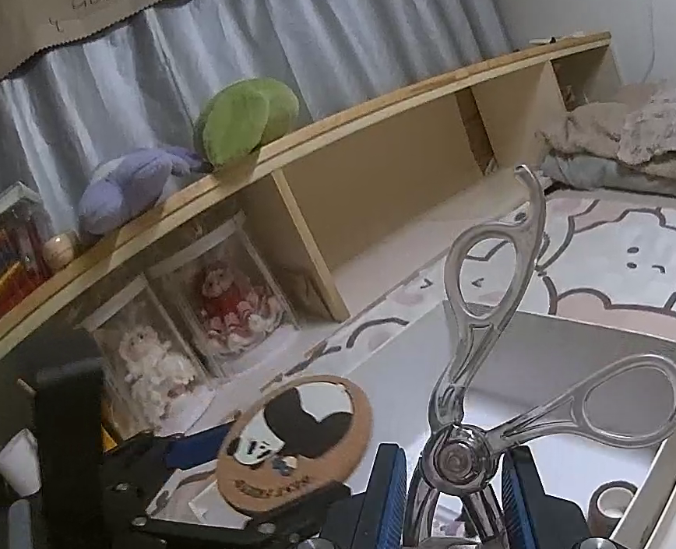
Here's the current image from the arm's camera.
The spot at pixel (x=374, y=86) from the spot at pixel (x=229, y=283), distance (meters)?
Approx. 0.593 meters
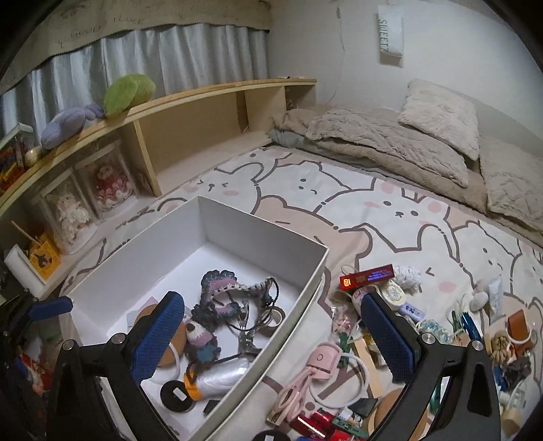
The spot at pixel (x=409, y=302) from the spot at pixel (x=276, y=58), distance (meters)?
Approx. 1.431 meters
